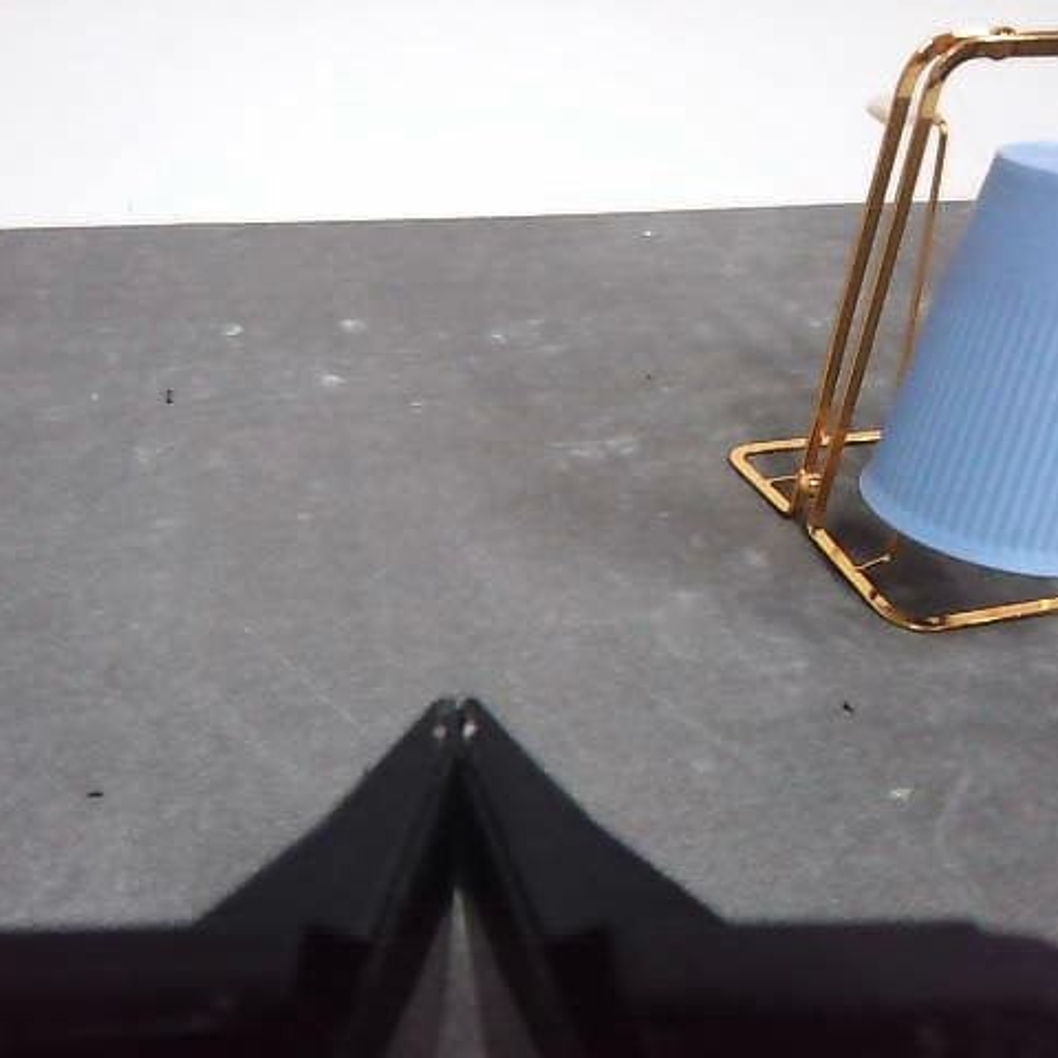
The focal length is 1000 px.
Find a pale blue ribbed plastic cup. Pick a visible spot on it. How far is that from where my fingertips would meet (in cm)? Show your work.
Where the fingertips would meet: at (454, 732), depth ≈ 13.3 cm
Pale blue ribbed plastic cup: at (1008, 457), depth ≈ 29.1 cm
Ahead = object depth - fingertip depth = 29.1 - 13.3 = 15.8 cm
Right of the fingertips ≈ 16.0 cm
Down from the fingertips ≈ -4.8 cm
Total distance = √(ahead² + right² + down²) = √(15.8² + 16.0² + (-4.8)²) = 23.0 cm
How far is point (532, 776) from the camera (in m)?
0.107
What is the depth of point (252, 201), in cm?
72.5
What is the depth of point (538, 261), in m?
0.664
